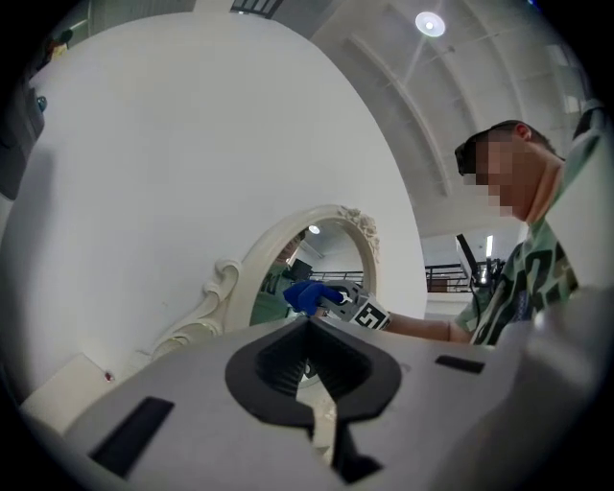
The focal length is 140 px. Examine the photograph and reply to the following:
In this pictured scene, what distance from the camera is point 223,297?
0.245 metres

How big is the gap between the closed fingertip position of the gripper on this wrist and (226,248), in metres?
0.268

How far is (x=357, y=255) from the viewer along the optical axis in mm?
590

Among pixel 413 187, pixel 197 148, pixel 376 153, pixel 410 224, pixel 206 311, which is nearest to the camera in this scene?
pixel 206 311

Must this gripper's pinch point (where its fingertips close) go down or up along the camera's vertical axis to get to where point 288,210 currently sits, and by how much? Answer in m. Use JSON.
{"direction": "up", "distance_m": 0.151}

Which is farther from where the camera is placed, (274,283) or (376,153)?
(376,153)

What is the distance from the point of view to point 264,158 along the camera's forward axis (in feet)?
1.225

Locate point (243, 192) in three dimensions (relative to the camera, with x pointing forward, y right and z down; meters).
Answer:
(0.330, -0.161, -0.131)

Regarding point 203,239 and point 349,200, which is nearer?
point 203,239

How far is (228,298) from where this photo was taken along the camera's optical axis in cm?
25.2

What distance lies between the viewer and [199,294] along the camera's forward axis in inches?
9.81

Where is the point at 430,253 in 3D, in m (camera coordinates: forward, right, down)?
(4.089, 4.168, 0.304)

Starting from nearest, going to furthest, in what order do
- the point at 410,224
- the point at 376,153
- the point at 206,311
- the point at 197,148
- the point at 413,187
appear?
the point at 206,311 → the point at 197,148 → the point at 376,153 → the point at 410,224 → the point at 413,187

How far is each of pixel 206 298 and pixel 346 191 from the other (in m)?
0.603

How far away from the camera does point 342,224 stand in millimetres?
503

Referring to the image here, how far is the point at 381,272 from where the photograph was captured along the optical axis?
0.589 meters

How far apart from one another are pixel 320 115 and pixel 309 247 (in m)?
0.669

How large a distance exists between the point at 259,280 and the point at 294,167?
0.360 meters

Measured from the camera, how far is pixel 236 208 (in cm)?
31.7

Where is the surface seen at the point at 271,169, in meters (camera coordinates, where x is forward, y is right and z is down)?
(0.384, -0.105, -0.219)

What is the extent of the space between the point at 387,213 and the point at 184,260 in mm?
984

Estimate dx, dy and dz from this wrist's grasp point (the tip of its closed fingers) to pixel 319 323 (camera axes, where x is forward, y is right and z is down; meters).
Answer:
(-0.016, 0.000, 0.002)

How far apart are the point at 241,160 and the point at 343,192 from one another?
0.404 meters

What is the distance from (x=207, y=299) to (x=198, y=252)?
99 mm

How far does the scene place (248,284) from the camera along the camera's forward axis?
27.5 cm

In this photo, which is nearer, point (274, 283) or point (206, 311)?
point (206, 311)

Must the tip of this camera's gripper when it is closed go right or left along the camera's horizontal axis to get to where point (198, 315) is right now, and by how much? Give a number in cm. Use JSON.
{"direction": "left", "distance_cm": 21.8}
